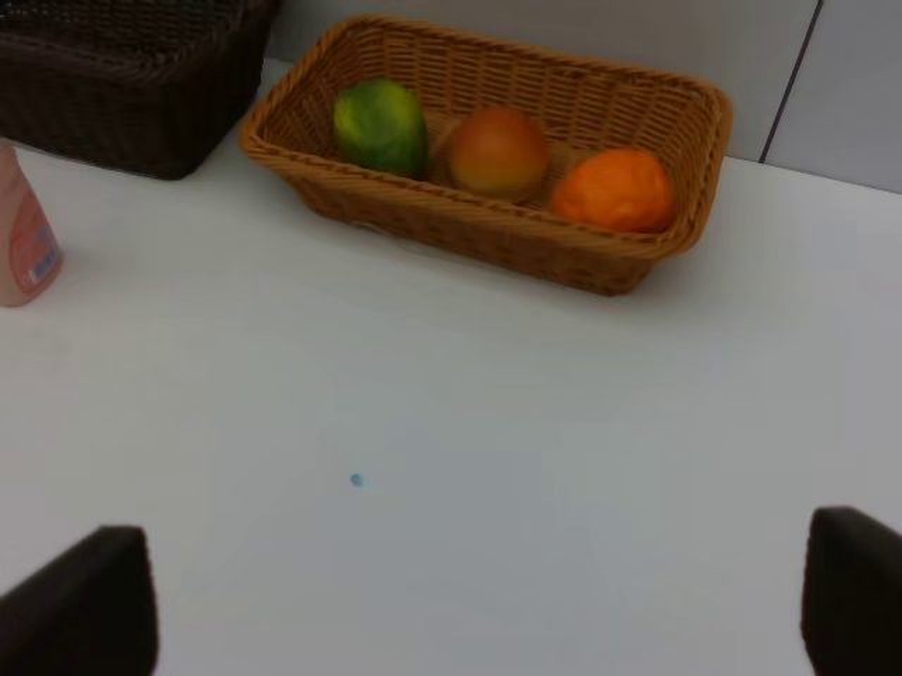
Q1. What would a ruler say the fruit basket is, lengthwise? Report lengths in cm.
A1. 28.1

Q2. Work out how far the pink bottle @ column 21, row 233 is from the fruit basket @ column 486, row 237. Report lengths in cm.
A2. 26.1

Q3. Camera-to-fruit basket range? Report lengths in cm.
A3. 52.0

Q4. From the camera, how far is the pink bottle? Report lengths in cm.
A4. 47.8

